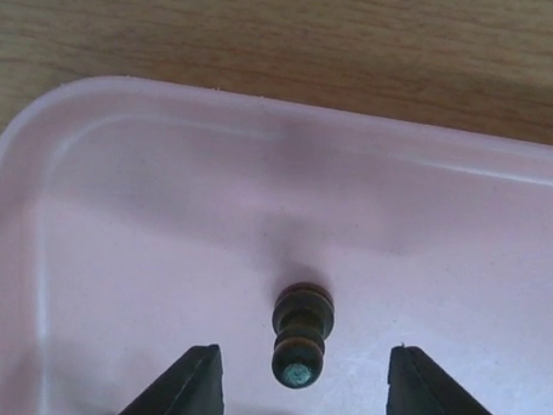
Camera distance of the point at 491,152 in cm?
10.2 centimeters
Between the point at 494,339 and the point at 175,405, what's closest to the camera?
the point at 175,405
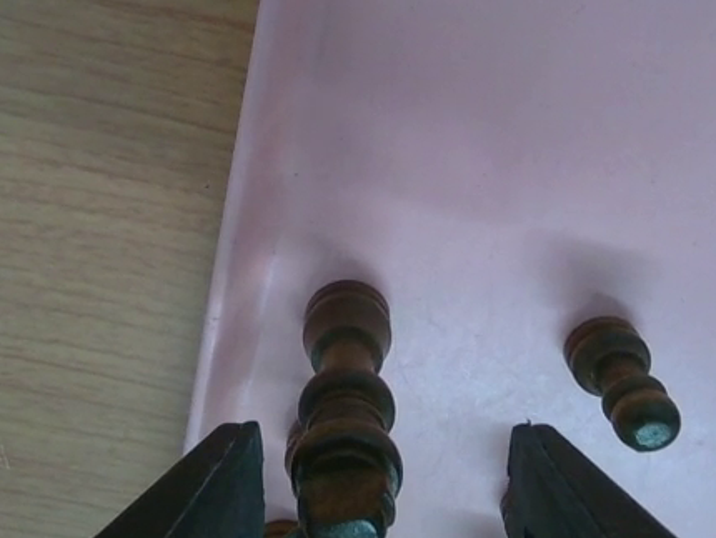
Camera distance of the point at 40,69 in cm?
11.5 centimeters
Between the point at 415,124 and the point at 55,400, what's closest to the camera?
the point at 415,124
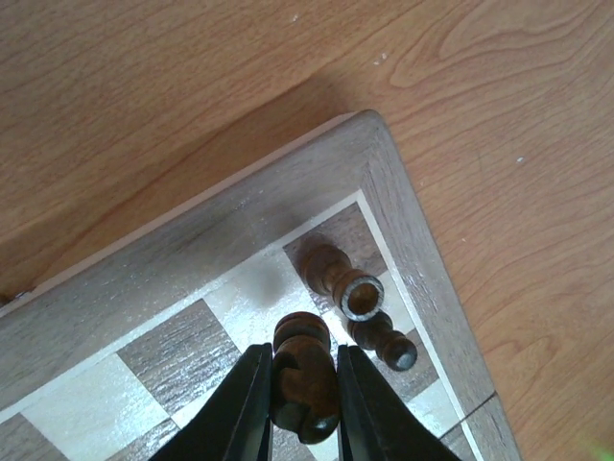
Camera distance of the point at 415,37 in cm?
15.2 centimeters
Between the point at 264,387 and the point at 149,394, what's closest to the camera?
the point at 264,387
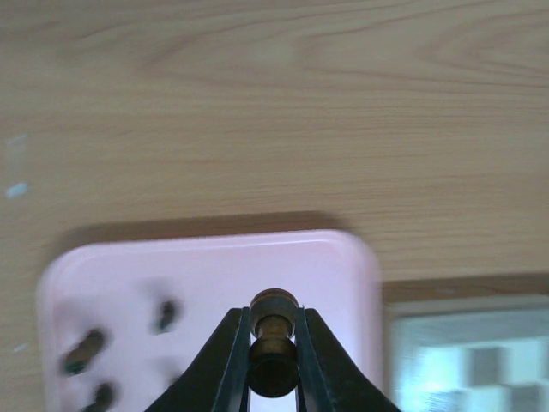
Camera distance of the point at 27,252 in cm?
22.3 centimeters
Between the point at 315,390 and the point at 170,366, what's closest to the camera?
the point at 315,390
